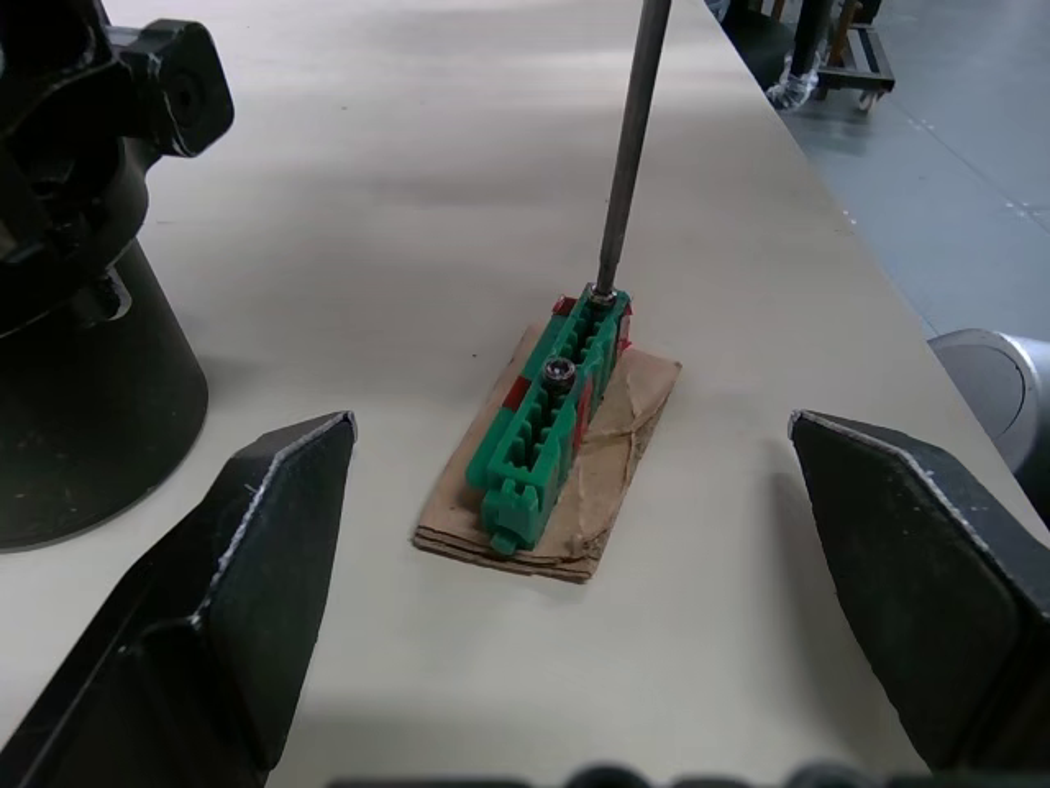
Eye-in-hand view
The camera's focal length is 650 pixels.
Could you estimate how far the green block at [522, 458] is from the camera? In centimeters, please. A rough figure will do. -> 10 cm
